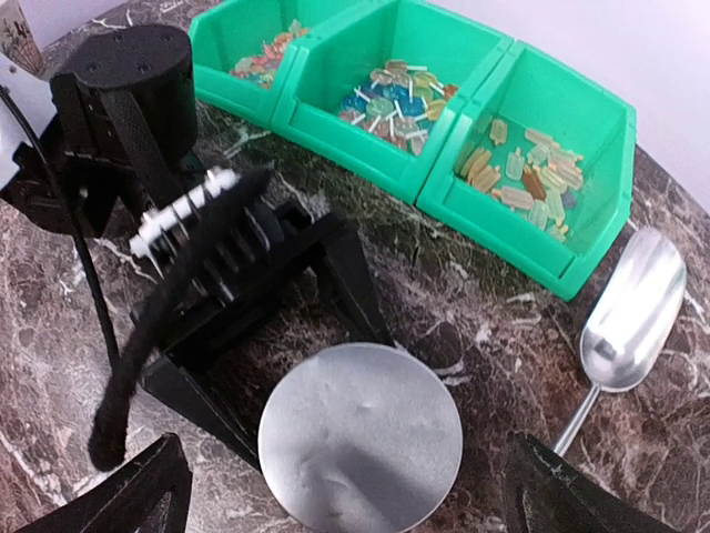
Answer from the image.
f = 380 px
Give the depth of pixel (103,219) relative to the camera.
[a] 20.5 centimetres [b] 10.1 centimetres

a

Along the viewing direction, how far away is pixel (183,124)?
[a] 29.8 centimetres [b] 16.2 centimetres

b

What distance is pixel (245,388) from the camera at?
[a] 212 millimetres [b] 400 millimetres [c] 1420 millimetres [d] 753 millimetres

a

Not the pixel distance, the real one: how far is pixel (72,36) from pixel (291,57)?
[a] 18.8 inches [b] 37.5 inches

a

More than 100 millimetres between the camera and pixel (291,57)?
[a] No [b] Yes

b

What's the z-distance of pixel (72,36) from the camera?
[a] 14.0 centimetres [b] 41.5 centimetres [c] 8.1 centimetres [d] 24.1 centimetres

b

